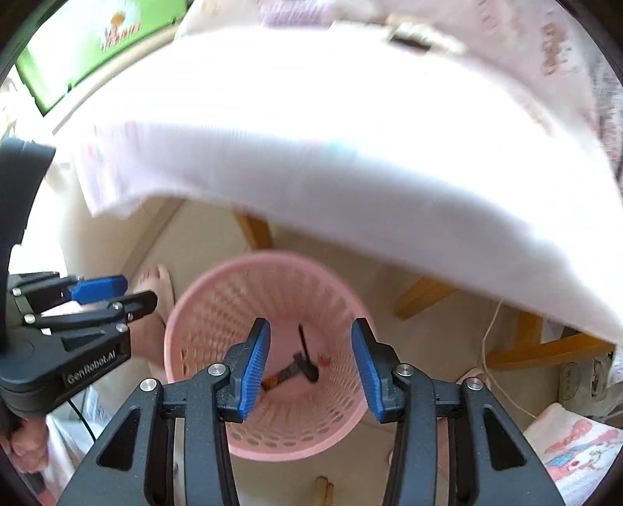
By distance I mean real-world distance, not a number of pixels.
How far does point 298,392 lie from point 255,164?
41.8 centimetres

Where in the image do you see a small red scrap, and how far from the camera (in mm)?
(323, 360), 419 mm

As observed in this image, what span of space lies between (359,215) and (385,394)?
0.060 m

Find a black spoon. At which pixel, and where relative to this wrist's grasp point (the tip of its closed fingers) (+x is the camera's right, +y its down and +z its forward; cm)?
[306, 352], offset (-1.1, 12.9, 29.3)

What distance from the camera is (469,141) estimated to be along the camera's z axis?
0.066 m

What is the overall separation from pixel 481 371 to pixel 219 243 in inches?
26.10

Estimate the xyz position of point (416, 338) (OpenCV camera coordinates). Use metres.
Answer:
(0.212, 0.154, 0.435)

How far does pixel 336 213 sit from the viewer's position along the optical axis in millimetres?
77

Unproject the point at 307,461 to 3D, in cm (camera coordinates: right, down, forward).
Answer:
(-0.8, 39.0, 35.0)

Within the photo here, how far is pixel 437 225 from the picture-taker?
2.52 inches

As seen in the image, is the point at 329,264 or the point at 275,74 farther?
the point at 329,264

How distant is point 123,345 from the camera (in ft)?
0.282

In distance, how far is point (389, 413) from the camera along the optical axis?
63 millimetres

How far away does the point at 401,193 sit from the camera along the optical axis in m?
0.063

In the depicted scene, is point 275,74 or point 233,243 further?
point 233,243

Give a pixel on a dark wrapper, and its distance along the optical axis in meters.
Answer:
[282,376], 0.403 meters

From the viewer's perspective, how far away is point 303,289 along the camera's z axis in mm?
330

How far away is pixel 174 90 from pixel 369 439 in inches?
21.72

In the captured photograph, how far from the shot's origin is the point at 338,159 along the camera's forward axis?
6.5cm

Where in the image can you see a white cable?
(483, 350)

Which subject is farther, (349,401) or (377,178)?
(349,401)
